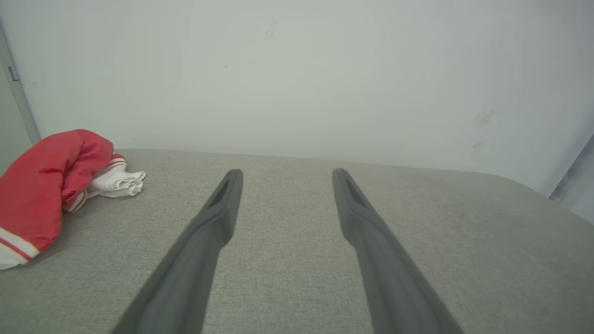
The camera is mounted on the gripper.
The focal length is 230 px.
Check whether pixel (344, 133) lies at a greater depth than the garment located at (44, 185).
Yep
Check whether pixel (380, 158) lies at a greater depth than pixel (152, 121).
Yep
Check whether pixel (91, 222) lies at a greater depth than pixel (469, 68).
Nope
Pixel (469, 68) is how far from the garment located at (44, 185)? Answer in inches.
37.5 inches
